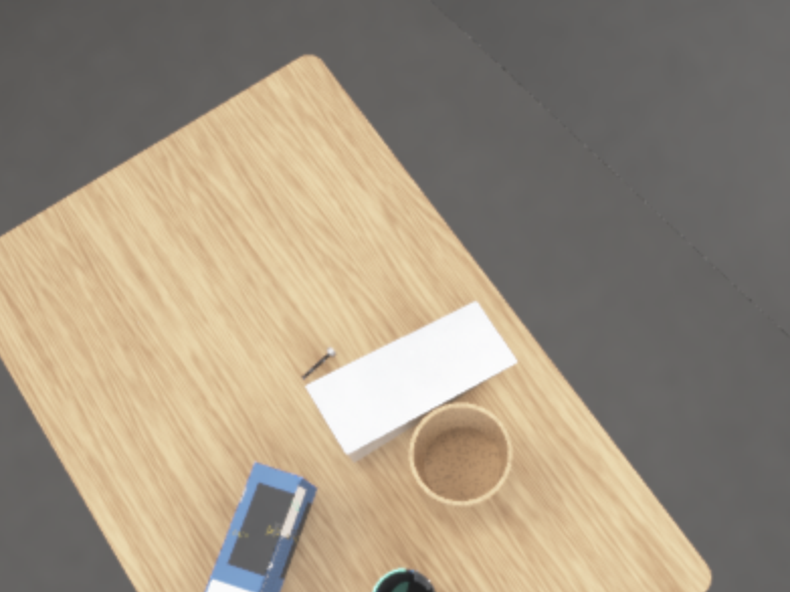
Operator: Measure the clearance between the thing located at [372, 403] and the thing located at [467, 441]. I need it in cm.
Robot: 1.4 centimetres.
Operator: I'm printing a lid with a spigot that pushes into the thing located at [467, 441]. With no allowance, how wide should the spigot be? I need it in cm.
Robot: 7.9 centimetres.
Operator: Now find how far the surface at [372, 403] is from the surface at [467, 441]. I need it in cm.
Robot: 9.3 centimetres.
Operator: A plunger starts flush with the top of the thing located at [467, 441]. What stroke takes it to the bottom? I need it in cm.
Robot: 5.9 centimetres.
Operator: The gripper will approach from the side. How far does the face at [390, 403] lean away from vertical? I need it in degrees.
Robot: 75 degrees.
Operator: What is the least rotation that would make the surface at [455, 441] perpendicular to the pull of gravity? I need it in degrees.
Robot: 1 degree.
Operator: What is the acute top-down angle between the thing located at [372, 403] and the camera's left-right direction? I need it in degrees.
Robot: 31 degrees.
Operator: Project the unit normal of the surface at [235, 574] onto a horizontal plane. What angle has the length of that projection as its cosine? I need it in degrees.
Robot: 90 degrees.
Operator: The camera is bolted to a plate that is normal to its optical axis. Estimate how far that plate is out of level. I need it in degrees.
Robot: 21 degrees.
